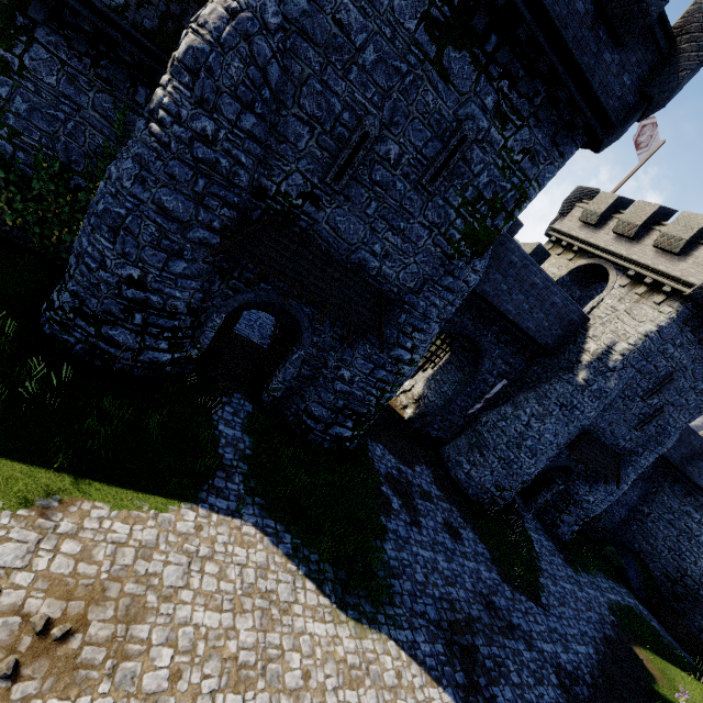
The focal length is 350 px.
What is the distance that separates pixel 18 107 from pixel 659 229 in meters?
26.1

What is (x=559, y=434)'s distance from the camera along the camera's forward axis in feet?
59.0

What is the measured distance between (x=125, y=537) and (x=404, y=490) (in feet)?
37.2

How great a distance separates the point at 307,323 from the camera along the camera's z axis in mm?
12391

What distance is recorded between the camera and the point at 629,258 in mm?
18062

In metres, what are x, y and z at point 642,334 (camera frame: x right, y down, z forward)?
(13.72, -0.80, 16.59)

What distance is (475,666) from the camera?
10.6 metres

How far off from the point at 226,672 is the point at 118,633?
214cm

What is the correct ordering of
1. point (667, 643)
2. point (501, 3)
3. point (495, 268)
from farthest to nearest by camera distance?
1. point (667, 643)
2. point (495, 268)
3. point (501, 3)

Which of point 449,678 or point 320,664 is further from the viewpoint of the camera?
point 449,678

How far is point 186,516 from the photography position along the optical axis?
8461 millimetres

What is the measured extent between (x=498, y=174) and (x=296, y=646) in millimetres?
13719

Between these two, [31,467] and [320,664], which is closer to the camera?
[31,467]

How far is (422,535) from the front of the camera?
14195mm

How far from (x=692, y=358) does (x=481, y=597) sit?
15824mm

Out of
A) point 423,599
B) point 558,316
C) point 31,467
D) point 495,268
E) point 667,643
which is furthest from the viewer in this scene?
point 667,643

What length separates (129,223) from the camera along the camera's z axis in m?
8.78

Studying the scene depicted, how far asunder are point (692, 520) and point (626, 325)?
18.8 m

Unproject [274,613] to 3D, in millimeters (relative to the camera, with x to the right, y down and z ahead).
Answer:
(-1783, 6032, 8094)

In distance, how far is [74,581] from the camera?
630 cm

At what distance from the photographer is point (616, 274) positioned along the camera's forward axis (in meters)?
18.8

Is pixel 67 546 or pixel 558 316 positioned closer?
pixel 67 546

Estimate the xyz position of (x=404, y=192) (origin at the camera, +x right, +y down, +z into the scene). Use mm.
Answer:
(1615, -4812, 10656)
